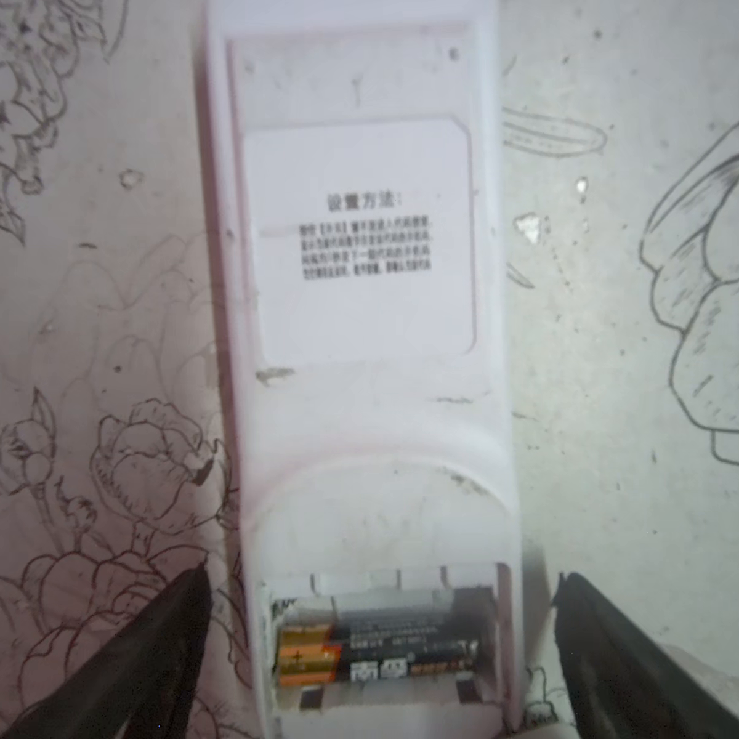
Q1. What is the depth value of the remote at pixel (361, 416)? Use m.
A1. 0.083 metres

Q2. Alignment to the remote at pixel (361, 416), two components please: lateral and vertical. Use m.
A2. left 0.003 metres and up 0.041 metres

